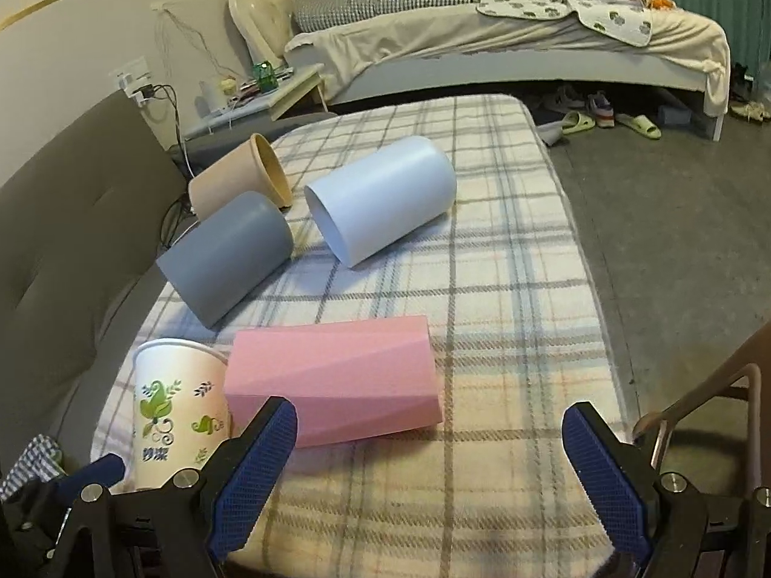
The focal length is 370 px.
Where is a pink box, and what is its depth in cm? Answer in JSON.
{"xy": [358, 379], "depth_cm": 15.3}
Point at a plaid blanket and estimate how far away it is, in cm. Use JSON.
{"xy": [469, 509], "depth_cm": 15.2}
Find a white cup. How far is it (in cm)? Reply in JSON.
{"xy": [180, 400], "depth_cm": 15.5}
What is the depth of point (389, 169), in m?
0.251
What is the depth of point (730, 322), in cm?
71.0
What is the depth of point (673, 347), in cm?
71.6
